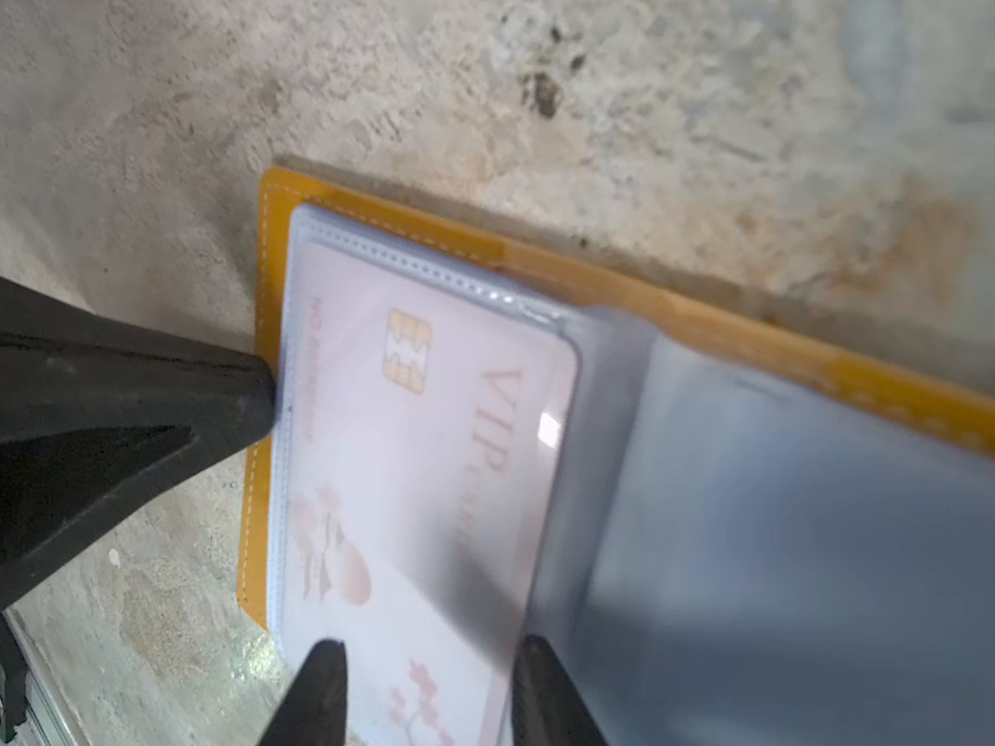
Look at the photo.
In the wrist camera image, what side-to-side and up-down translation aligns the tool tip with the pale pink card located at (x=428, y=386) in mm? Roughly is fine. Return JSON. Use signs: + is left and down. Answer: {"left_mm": -3, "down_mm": -35}
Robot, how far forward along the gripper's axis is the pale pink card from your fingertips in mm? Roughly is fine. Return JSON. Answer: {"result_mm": 21}
